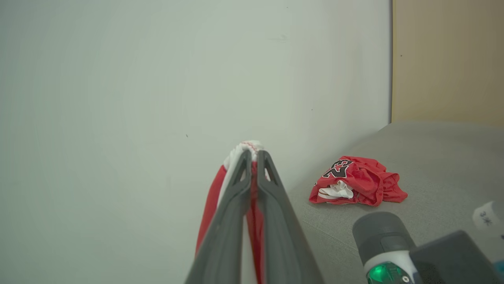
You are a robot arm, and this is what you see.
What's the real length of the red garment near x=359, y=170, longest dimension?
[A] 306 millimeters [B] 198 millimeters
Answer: B
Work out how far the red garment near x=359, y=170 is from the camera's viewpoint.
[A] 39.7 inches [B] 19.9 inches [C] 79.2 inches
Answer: B
